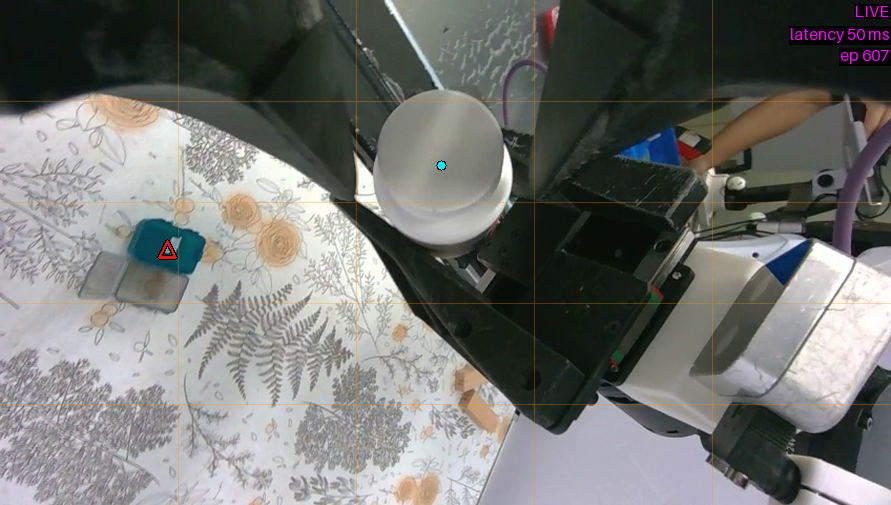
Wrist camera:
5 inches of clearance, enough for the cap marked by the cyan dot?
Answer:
yes
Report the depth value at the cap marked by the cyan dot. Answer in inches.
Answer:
around 5.4 inches
